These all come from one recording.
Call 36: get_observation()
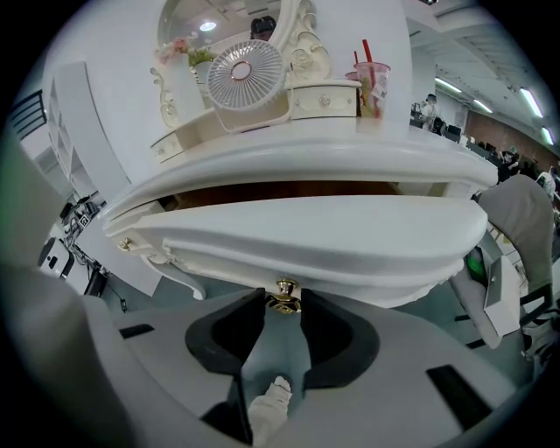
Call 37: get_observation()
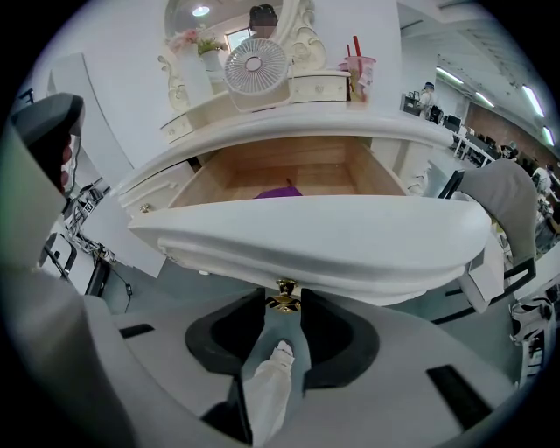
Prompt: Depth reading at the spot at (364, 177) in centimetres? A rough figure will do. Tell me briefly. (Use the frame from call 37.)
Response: Maybe 20 cm.

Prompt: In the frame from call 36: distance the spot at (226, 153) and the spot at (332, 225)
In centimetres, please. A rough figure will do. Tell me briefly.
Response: Just about 10 cm.

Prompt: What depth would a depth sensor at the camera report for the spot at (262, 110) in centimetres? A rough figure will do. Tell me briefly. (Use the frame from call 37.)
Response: Around 26 cm.

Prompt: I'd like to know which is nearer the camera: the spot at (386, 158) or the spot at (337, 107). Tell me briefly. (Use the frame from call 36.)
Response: Should be the spot at (386, 158).

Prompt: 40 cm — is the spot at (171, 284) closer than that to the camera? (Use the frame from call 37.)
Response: Nope.

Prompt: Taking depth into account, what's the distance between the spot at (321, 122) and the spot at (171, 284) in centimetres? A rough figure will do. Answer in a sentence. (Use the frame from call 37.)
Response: The distance is about 130 cm.

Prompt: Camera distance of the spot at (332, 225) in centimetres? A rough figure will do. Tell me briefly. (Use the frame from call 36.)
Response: Estimated at 9 cm.

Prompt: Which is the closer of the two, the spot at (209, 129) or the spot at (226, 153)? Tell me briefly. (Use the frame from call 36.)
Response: Should be the spot at (226, 153).

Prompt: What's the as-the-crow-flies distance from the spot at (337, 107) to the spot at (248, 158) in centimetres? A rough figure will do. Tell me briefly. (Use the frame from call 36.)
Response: ~33 cm

